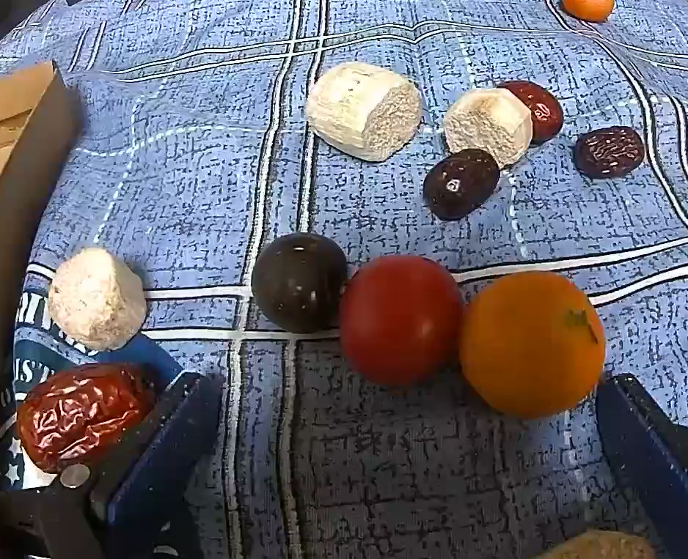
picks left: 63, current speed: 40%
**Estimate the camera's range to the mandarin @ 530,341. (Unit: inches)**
Around 3.5 inches

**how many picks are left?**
There are 63 picks left.

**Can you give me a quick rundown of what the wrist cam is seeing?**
A row of three round items, one dark, one red and one orange, sits between the gripper fingers. Around them are some wrinkled reddish and dark date-like fruits and a few pale, chunky pieces. Part of a cardboard box shows at the left edge.

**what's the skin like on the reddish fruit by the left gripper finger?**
It's shiny and deeply wrinkled.

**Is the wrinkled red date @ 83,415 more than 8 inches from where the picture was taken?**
Nope

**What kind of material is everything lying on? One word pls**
Fabric

